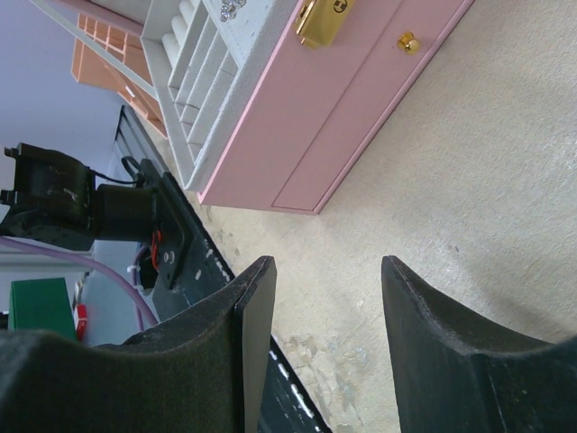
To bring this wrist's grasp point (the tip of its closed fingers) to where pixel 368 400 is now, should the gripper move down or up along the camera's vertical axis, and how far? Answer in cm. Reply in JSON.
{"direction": "down", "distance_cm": 8.1}

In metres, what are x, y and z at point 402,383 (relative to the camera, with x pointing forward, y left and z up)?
(0.102, -0.031, -0.045)

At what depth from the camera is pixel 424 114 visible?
0.620 ft

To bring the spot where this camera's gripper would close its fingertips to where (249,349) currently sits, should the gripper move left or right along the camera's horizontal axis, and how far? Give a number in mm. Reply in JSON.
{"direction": "left", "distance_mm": 25}

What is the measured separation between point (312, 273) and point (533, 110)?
155 millimetres

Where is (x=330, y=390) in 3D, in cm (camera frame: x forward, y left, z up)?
(22.9, -2.5, -10.3)

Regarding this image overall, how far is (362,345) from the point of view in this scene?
0.210 metres

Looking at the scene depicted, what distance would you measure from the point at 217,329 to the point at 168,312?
1.245 ft

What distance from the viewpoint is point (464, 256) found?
164mm

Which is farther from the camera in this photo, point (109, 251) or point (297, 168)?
point (109, 251)

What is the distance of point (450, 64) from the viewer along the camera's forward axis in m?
0.179

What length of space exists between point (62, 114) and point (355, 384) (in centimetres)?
63.8

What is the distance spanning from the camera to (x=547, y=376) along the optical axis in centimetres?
3.8

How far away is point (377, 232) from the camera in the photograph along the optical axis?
8.18 inches

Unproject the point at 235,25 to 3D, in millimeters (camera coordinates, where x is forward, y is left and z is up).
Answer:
(184, 24, 88)

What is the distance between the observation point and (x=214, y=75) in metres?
0.217

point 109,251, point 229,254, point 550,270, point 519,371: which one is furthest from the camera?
point 109,251

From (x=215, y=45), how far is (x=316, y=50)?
7.0 cm

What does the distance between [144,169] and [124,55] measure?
0.224m

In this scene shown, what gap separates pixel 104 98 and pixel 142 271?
12.78 inches

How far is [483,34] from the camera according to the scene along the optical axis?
0.543 feet

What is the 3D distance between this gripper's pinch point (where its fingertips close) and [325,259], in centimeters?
9.4

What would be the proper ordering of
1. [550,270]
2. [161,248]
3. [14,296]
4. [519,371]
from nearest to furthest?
[519,371]
[550,270]
[161,248]
[14,296]

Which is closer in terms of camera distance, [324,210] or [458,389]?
[458,389]

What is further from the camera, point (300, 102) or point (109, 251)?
point (109, 251)

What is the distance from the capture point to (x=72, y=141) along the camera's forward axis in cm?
67.8

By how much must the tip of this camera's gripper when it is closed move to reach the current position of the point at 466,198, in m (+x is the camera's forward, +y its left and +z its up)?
(0.018, -0.064, 0.026)
